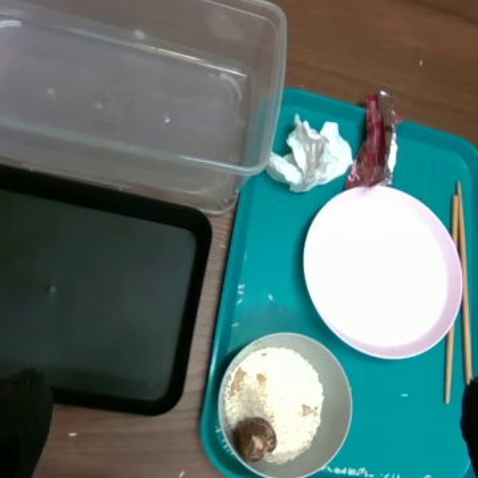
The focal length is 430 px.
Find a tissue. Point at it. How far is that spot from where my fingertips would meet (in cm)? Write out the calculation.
Where the fingertips would meet: pixel (254, 393), depth ≈ 9.5 cm
Tissue: pixel (318, 161), depth ≈ 45.7 cm
Forward = object depth − fingertip depth = 45.7 − 9.5 = 36.2 cm
Right of the fingertips ≈ 6.3 cm
Down from the fingertips ≈ -11.8 cm
Straight-line distance = √(forward² + right² + down²) = √(36.2² + 6.3² + (-11.8)²) = 38.6 cm
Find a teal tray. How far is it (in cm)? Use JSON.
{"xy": [404, 442], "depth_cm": 43.0}
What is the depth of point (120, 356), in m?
0.39
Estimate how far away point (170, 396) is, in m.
0.39
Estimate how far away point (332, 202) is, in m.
0.47
